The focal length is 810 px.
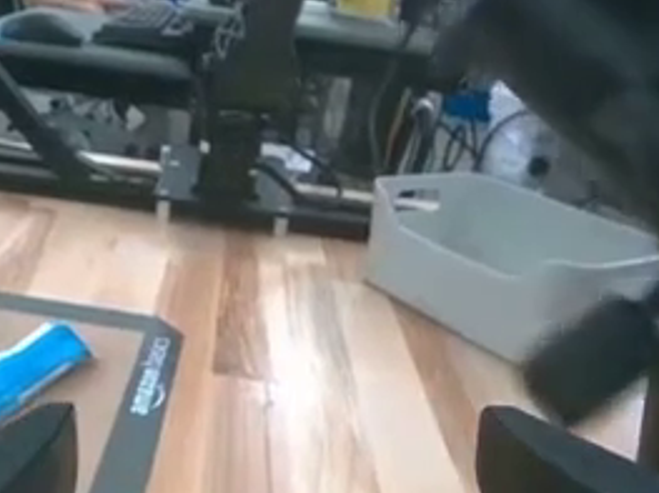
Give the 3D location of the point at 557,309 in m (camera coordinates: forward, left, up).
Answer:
(0.549, -0.144, -0.041)

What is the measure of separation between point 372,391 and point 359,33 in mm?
722

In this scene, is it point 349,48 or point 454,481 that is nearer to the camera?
point 454,481

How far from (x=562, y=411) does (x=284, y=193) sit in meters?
0.540

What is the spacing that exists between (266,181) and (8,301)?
1.118 ft

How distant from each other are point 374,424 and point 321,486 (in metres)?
0.076

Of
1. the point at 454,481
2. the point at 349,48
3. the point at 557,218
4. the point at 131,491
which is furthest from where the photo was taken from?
the point at 349,48

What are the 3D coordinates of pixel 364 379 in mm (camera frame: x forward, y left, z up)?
(513, -20, -83)

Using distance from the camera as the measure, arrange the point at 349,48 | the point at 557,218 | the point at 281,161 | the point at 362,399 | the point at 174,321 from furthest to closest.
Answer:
the point at 349,48 > the point at 281,161 > the point at 557,218 > the point at 174,321 > the point at 362,399

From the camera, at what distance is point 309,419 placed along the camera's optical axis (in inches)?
17.85

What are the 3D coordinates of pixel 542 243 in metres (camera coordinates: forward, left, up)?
(0.695, -0.169, 0.001)

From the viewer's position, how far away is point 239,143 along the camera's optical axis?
750 mm

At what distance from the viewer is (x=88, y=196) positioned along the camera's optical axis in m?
0.743

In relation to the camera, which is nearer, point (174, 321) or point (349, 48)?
point (174, 321)

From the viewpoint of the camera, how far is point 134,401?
0.433 metres

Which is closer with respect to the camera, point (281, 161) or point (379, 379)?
point (379, 379)

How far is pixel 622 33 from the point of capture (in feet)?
0.795

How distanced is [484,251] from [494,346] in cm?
17.0

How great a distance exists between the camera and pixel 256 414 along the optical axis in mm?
447

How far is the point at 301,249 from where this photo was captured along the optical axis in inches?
28.51

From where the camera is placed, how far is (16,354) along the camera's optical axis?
0.410 m

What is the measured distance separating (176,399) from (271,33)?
0.344 m

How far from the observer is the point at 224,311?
0.570 m
